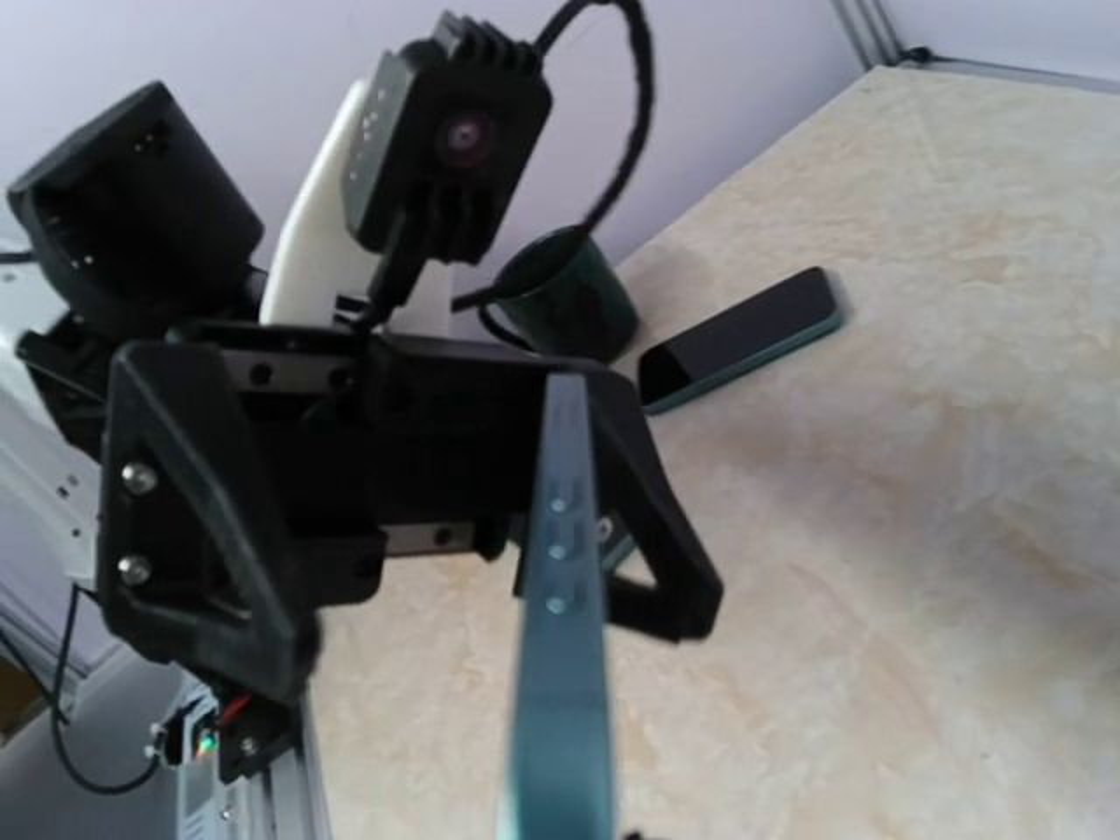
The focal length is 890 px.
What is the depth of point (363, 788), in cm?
48.9
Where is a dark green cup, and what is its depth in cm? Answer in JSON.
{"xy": [566, 301], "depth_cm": 63.8}
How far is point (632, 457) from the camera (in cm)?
21.3
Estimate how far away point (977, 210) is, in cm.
54.6
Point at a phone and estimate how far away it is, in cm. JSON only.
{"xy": [798, 310], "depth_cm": 56.3}
